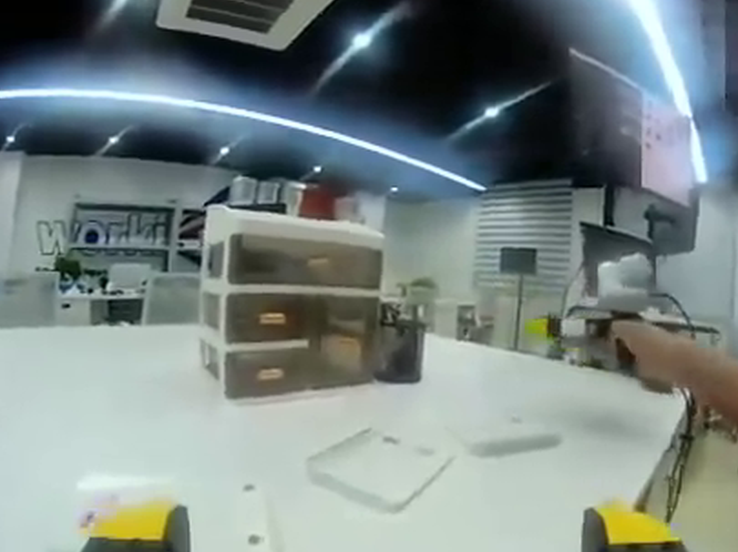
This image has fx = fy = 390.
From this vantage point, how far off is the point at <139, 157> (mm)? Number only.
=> 4547
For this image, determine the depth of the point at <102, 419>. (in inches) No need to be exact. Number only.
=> 13
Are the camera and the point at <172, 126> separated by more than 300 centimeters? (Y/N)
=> Y
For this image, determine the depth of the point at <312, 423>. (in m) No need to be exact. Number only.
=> 0.40
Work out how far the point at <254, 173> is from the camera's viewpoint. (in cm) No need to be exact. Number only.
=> 565
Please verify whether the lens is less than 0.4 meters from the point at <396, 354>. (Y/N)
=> N
